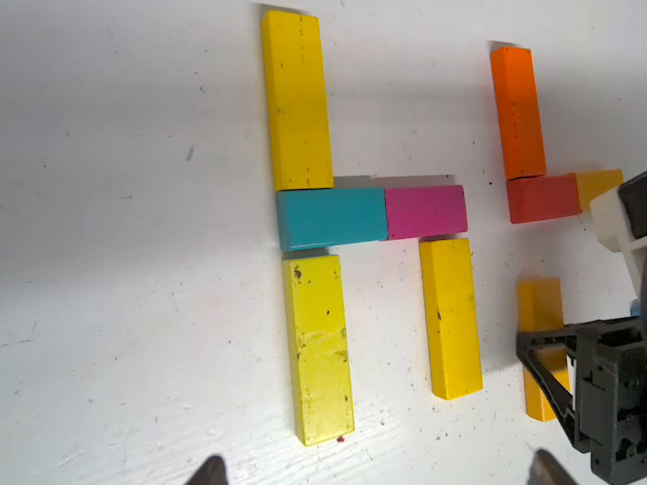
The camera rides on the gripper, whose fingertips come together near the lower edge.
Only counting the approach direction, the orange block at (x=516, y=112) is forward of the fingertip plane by 25cm.
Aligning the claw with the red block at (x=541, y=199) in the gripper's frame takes 12cm right and 4cm down.
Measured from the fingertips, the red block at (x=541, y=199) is 26cm away.
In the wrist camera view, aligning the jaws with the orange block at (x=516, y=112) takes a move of 10cm right and 1cm up.
